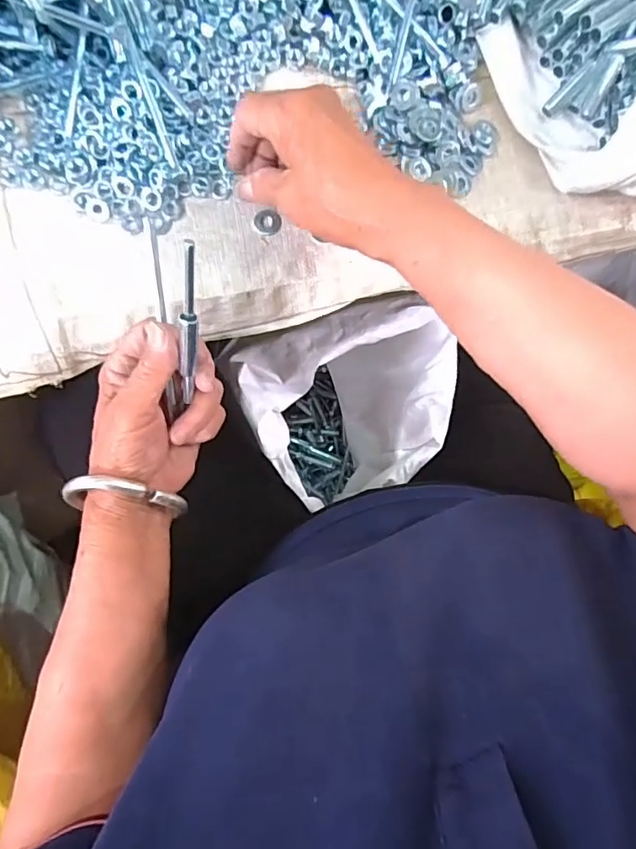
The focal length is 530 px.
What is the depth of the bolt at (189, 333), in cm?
32.2
